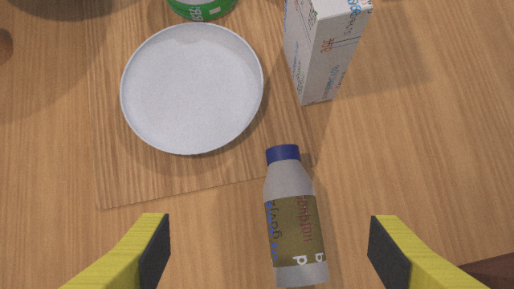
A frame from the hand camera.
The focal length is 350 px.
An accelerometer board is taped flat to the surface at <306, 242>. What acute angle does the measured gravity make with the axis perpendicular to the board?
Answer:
about 17 degrees
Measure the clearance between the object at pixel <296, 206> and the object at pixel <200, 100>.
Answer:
about 1.2 in
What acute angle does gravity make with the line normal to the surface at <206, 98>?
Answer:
about 0 degrees
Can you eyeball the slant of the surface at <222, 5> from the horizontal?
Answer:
about 90 degrees
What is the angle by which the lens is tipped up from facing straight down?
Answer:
about 16 degrees
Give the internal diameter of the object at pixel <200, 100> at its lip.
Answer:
about 5.4 in
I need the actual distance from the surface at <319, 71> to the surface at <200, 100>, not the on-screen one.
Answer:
about 5.0 in
